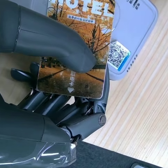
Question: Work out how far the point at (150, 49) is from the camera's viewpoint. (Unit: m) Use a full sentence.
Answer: The point at (150, 49) appears at a camera distance of 0.207 metres.

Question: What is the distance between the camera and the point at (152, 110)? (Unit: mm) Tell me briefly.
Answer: The depth of the point at (152, 110) is 230 millimetres.

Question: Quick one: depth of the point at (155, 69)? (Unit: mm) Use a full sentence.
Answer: The distance between the lens and the point at (155, 69) is 216 millimetres.

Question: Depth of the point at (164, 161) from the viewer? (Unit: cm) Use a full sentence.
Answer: The estimated depth of the point at (164, 161) from the camera is 26.0 centimetres.

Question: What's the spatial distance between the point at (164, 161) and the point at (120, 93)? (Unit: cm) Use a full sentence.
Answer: The distance of the point at (164, 161) from the point at (120, 93) is about 16.6 centimetres.

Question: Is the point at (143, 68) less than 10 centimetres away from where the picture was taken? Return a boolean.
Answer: False

